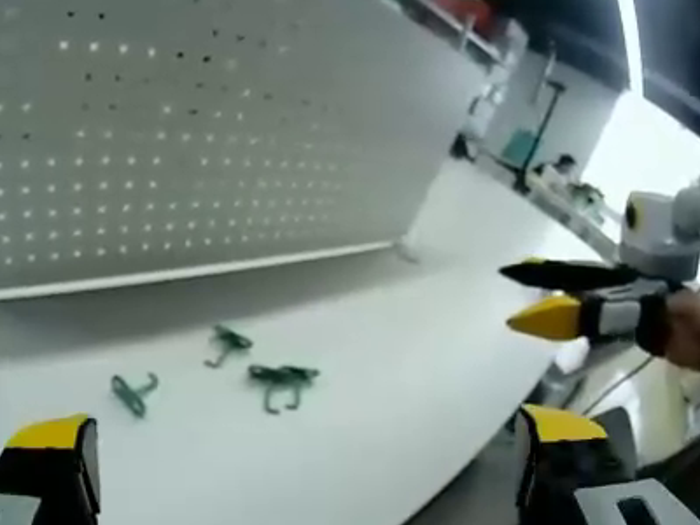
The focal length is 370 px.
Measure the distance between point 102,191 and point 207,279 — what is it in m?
0.181

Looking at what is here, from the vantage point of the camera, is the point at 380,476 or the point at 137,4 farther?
the point at 380,476

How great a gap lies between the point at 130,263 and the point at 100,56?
8.93 inches

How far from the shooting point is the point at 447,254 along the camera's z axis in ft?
2.592

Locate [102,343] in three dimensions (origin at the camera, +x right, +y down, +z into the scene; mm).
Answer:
(-234, 82, 294)

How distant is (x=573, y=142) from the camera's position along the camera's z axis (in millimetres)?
4369

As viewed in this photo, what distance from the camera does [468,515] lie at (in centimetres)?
31.2

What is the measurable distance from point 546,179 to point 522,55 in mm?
2320

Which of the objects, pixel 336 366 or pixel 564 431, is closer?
pixel 564 431

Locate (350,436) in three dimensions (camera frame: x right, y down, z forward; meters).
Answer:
(0.005, 0.170, 0.337)

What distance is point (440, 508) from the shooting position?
310 mm

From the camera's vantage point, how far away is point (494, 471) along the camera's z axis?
1.216ft

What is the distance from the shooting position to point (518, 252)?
102.8 centimetres

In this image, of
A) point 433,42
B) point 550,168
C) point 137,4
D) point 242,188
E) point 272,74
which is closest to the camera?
point 137,4

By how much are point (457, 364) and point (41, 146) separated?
21.50 inches

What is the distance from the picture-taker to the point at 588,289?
0.266 meters

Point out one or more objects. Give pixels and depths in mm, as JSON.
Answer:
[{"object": "white table", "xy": [422, 342], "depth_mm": 508}, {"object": "white perforated mounting plate", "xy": [175, 97], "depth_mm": 281}]

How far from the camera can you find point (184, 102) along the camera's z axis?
290 mm
